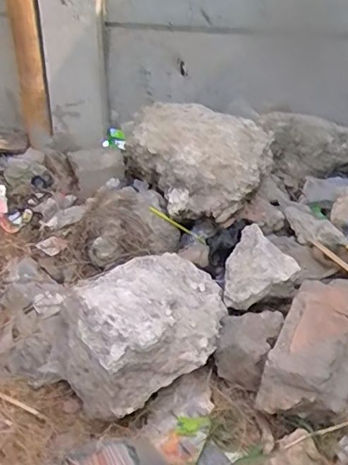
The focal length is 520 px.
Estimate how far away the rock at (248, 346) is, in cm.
104.2
